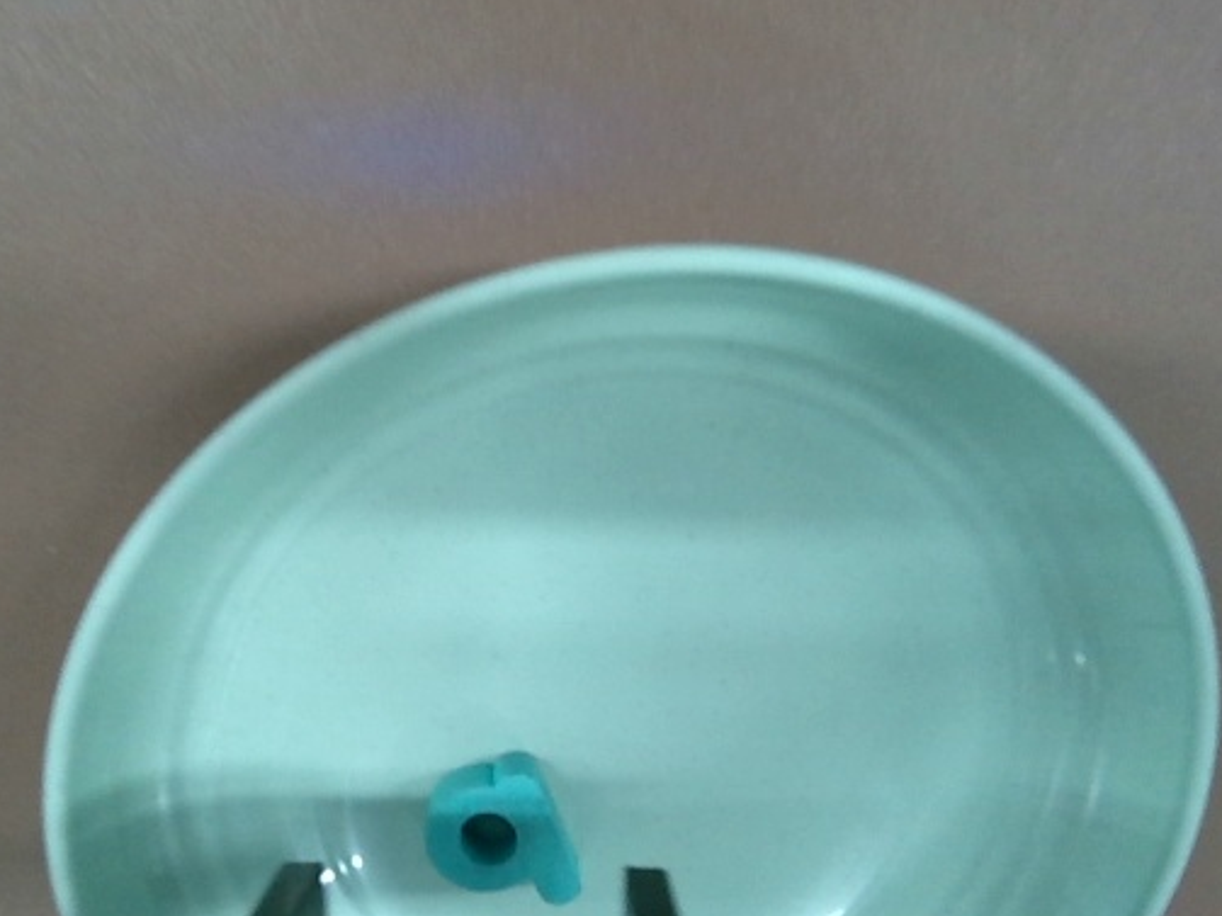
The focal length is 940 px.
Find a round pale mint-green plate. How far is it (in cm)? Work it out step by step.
Location: (747, 535)
Opposite edges: (47, 795), (1207, 600)
Size in pixels = sqrt((1207 - 47)**2 + (795 - 600)**2) = 1176 px
Physical size ~ 18.5 cm
Depth = focal length * physical size / size in pixels = 940 * 18.5 / 1176 = 14.8 cm
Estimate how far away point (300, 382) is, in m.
0.124
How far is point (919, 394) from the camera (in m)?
0.147
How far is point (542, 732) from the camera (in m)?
0.175
